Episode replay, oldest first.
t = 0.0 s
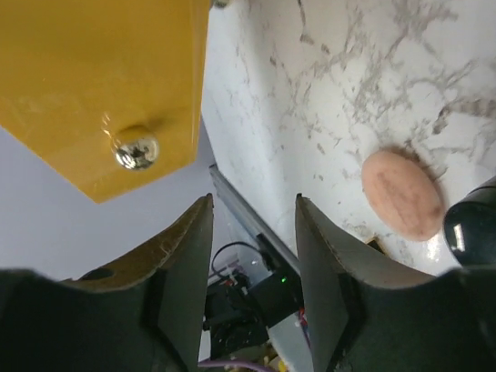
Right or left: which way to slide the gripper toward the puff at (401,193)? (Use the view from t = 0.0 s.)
Right.
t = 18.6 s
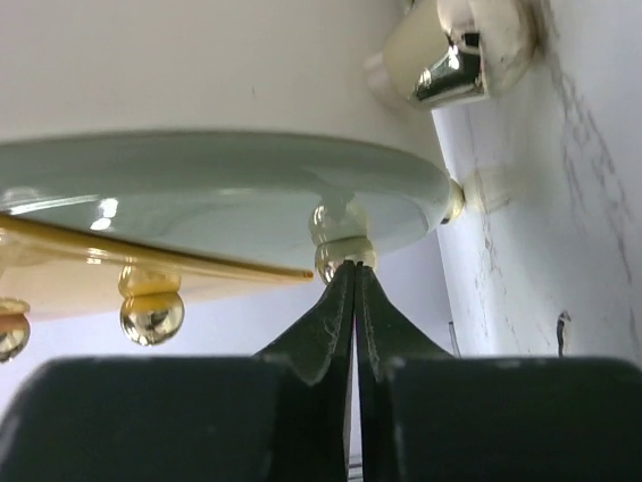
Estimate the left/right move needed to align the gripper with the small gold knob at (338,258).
Left: 5mm.
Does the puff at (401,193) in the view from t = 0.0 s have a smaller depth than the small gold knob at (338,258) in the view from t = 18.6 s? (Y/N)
N.
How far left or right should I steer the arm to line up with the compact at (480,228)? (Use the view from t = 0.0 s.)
Right: 91mm.
